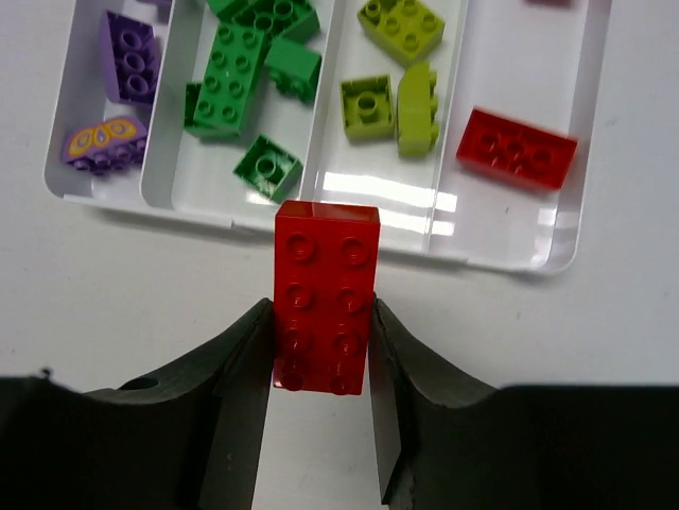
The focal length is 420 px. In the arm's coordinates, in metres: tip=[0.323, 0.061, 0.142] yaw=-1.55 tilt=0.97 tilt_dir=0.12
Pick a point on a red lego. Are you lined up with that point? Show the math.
Red lego: at (326, 241)
Spot straight below the gripper: (322, 307)
Offset right in the image ~ 0.005 m
Offset up in the image ~ 0.021 m
Image right, in the arm's axes = (cos(yaw), sin(yaw)) = (cos(-1.55), sin(-1.55)) = (0.021, -1.000)
Image up, in the arm's axes = (-sin(yaw), cos(yaw)) = (1.000, 0.021)
Move = offset right * image right + offset up * image up = 0.005 * (0.021, -1.000) + 0.021 * (1.000, 0.021) = (0.021, -0.005) m
Target = tip + move = (0.323, 0.061) + (0.021, -0.005) = (0.344, 0.056) m
Distance to move = sqrt(0.021**2 + (-0.005)**2) = 0.022 m
Lined up (within 0.02 m)? 0.022 >= 0.02, so no
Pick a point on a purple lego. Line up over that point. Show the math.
Purple lego: at (109, 146)
Spot straight below the gripper: (322, 307)
Offset right in the image ~ -0.160 m
Offset up in the image ~ 0.100 m
Image right, in the arm's axes = (cos(yaw), sin(yaw)) = (cos(-1.55), sin(-1.55)) = (0.021, -1.000)
Image up, in the arm's axes = (-sin(yaw), cos(yaw)) = (1.000, 0.021)
Move = offset right * image right + offset up * image up = -0.160 * (0.021, -1.000) + 0.100 * (1.000, 0.021) = (0.097, 0.162) m
Target = tip + move = (0.323, 0.061) + (0.097, 0.162) = (0.420, 0.223) m
Distance to move = sqrt(0.097**2 + 0.162**2) = 0.189 m
Lined up before moving (within 0.02 m)? 0.189 >= 0.02, so no
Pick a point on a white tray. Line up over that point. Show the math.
White tray: at (524, 58)
Spot straight below the gripper: (322, 307)
Offset right in the image ~ 0.109 m
Offset up in the image ~ 0.157 m
Image right, in the arm's axes = (cos(yaw), sin(yaw)) = (cos(-1.55), sin(-1.55)) = (0.021, -1.000)
Image up, in the arm's axes = (-sin(yaw), cos(yaw)) = (1.000, 0.021)
Move = offset right * image right + offset up * image up = 0.109 * (0.021, -1.000) + 0.157 * (1.000, 0.021) = (0.159, -0.106) m
Target = tip + move = (0.323, 0.061) + (0.159, -0.106) = (0.482, -0.045) m
Distance to move = sqrt(0.159**2 + (-0.106)**2) = 0.191 m
Lined up before moving (within 0.02 m)? 0.191 >= 0.02, so no
